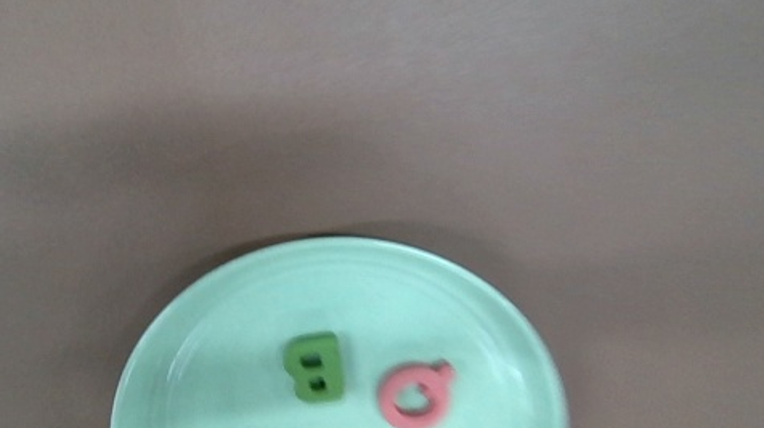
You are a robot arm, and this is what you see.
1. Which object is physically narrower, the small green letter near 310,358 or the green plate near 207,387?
The small green letter
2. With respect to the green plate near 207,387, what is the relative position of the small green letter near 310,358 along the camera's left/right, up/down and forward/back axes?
Right 4.7 centimetres, then up 1.4 centimetres, then back 0.4 centimetres
